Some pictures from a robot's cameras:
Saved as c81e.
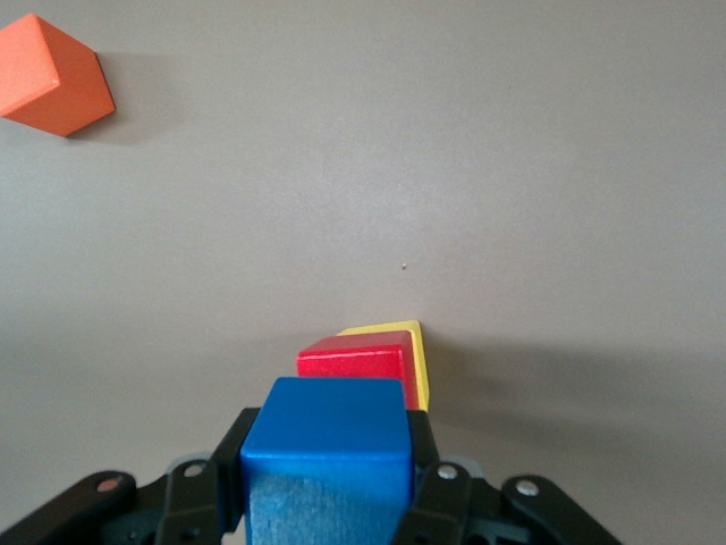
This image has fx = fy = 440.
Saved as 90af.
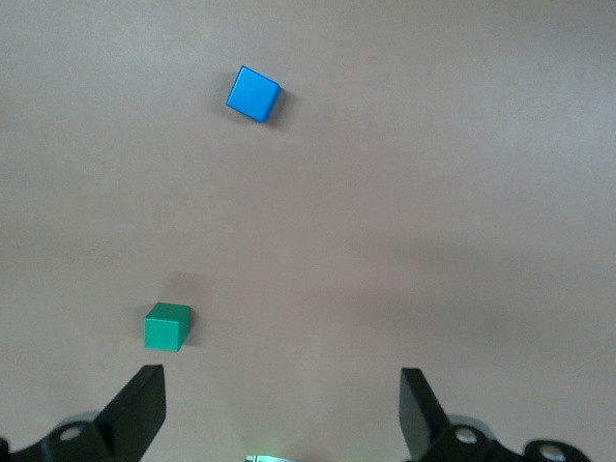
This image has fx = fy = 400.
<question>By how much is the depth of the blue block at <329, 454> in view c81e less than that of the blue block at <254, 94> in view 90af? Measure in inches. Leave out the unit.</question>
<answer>13.7</answer>
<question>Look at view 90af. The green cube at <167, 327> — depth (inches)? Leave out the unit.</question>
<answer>21.9</answer>
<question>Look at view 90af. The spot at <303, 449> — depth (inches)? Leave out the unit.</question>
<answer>26.2</answer>
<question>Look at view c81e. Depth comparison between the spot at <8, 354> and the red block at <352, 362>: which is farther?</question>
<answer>spot at <8, 354></answer>
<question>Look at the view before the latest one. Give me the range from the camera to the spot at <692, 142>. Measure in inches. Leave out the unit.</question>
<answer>10.0</answer>
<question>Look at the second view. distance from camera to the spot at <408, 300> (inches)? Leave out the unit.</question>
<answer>23.4</answer>
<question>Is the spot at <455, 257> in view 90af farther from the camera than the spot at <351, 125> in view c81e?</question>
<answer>yes</answer>
